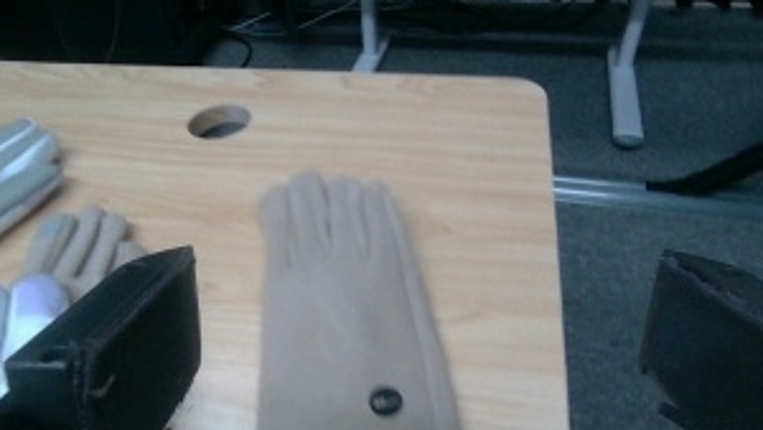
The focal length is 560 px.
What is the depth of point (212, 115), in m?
0.46
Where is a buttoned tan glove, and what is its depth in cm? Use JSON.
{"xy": [357, 370], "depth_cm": 25.3}
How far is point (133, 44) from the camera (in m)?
1.54
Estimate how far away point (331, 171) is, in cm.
38.2
